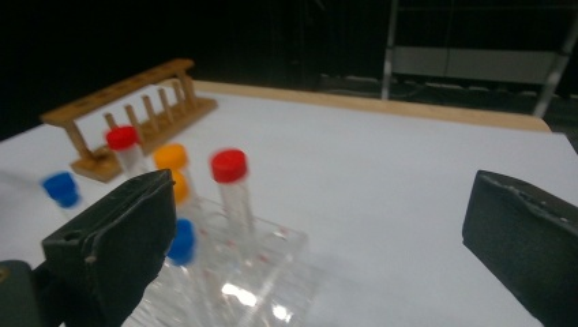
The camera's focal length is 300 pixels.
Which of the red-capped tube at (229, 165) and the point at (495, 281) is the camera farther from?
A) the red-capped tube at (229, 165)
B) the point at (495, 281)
B) the point at (495, 281)
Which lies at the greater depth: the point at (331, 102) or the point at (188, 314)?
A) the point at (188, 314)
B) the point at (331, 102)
B) the point at (331, 102)
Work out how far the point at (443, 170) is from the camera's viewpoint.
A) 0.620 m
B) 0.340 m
B) 0.340 m
